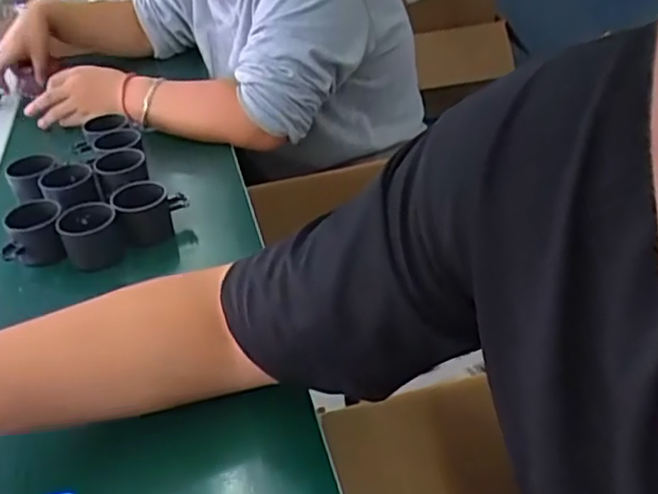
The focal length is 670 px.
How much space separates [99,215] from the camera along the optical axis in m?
0.655

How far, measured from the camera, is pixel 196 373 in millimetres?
463

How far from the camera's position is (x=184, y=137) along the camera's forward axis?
0.868 metres

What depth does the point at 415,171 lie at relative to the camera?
0.331 m

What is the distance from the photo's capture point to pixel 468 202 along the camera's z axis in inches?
11.71

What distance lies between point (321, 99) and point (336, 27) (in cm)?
8.8

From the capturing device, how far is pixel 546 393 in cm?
29.6

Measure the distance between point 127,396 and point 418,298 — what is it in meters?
0.227

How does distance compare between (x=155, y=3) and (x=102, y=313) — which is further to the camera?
(x=155, y=3)

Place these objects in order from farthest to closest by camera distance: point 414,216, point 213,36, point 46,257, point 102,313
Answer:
1. point 213,36
2. point 46,257
3. point 102,313
4. point 414,216

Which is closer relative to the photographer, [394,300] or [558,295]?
[558,295]

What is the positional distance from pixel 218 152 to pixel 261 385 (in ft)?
1.304

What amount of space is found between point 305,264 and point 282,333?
47 millimetres

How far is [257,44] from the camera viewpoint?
2.594 feet

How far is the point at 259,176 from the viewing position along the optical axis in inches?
37.06

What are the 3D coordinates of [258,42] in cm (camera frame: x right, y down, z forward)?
(-8.5, -24.3, 78.9)

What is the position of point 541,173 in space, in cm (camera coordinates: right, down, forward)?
(8.4, -2.9, 27.0)

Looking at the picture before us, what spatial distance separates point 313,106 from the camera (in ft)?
2.744

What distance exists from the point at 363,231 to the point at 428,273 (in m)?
0.050

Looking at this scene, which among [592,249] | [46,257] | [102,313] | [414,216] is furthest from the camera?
[46,257]

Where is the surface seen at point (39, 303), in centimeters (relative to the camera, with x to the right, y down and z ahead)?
(-27.9, 5.4, 62.7)

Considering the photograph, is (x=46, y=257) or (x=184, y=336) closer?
(x=184, y=336)

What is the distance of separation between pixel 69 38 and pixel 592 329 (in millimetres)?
1017
